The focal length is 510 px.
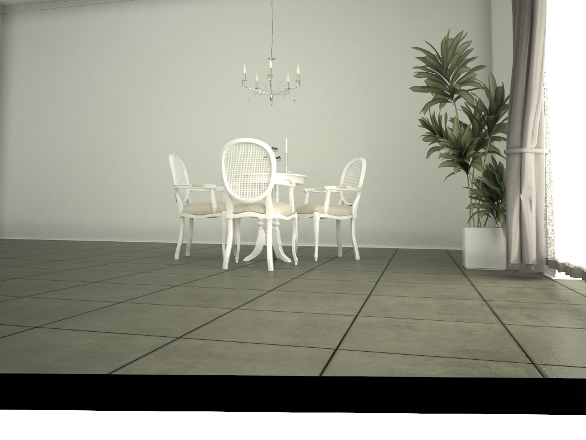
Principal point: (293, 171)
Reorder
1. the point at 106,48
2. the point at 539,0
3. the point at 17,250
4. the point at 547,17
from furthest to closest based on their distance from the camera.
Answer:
the point at 106,48 > the point at 17,250 > the point at 547,17 > the point at 539,0

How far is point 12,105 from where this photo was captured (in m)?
8.64

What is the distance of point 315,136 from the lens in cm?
732

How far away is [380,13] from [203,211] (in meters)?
4.11

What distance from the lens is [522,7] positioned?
347 cm

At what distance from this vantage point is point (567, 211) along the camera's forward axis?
3.09 metres

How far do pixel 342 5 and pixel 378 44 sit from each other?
815mm

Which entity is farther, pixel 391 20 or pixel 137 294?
pixel 391 20

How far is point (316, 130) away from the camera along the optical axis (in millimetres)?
7319

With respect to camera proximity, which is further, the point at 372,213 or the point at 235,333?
the point at 372,213

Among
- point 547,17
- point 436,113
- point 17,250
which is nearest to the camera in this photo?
point 547,17

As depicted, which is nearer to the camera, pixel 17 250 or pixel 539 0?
pixel 539 0

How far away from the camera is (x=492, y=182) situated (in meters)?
4.27

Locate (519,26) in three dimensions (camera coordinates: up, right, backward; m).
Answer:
(1.02, 1.58, -3.54)

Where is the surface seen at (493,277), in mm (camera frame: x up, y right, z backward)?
(-778, 1478, -3733)

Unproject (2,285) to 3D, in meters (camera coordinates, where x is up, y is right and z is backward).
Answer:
(-0.70, -1.80, -3.12)

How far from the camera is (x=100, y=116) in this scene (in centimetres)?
821

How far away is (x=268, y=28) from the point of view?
7.63m

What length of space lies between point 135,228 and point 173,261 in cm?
341

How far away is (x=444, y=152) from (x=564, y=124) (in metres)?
1.26

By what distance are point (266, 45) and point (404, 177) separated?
2.85 metres

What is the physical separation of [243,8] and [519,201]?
216 inches

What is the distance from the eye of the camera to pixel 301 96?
7.42m
